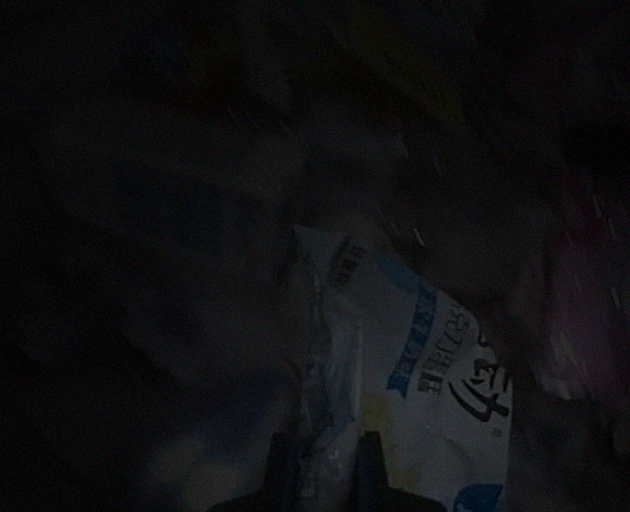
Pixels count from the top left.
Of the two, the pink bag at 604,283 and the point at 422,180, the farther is the point at 422,180.
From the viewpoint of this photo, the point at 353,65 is 10.9 in away.
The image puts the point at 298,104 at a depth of 10.5 in.
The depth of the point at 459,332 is 5.8 in.
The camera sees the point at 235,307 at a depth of 10.1 in.
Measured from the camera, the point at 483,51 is 19.0 in away.
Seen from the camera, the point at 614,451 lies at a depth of 8.9 in.
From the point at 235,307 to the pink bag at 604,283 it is 6.1 in.
